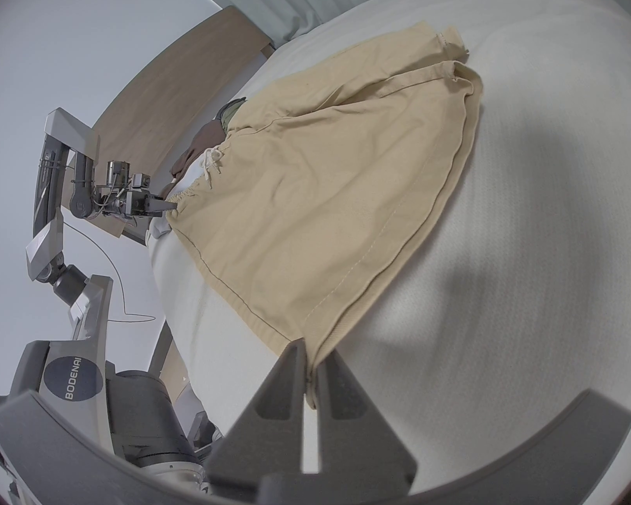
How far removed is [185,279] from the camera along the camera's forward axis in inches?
11.08

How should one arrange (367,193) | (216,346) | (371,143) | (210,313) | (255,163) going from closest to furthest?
(367,193)
(371,143)
(216,346)
(210,313)
(255,163)

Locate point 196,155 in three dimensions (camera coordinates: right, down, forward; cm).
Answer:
(-32.1, -25.5, 45.6)

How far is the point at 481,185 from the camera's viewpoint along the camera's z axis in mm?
95

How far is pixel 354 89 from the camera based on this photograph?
0.17m

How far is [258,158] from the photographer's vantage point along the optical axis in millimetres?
256

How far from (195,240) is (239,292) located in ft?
0.47

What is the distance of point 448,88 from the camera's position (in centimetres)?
11.6

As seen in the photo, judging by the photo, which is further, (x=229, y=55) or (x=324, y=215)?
(x=229, y=55)

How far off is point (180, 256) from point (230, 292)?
22.7cm

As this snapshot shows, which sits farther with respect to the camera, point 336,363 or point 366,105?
point 366,105

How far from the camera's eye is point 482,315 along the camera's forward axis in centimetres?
7.9

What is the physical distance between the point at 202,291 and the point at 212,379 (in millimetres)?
108

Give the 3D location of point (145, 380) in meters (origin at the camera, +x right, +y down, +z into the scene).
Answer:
(-0.270, 0.213, 0.235)

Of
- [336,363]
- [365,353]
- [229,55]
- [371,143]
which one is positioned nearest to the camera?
[336,363]

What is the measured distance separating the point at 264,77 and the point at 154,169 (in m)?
0.66

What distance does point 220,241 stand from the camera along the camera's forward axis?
0.22m

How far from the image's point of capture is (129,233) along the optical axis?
0.75 m

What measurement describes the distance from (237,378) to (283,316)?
0.08 meters

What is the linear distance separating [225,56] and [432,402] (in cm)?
150.9

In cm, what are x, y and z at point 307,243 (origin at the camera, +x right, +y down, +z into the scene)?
(-0.6, -0.6, 14.6)

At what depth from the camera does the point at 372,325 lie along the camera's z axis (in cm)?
11.0
